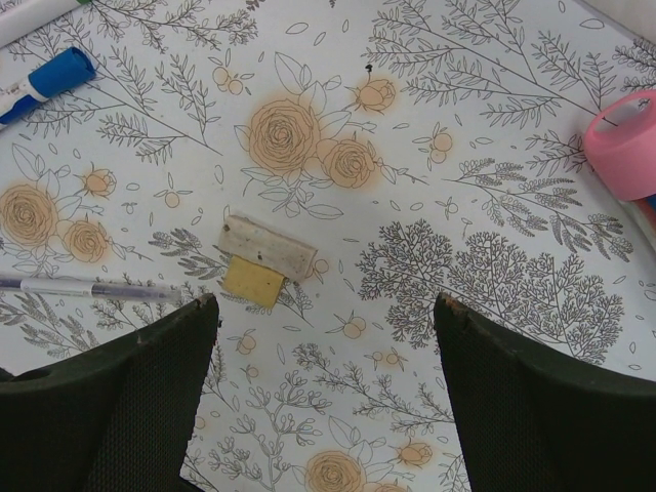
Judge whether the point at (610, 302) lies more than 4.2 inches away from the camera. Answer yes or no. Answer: Yes.
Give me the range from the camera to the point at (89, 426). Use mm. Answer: Maybe 71 millimetres.
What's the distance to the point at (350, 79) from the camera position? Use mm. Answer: Somewhere near 219 millimetres.
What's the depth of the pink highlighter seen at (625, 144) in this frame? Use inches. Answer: The pink highlighter seen at (625, 144) sits about 7 inches away.
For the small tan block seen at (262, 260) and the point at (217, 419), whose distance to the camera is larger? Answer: The point at (217, 419), by depth.
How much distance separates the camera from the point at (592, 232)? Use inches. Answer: About 9 inches from the camera.
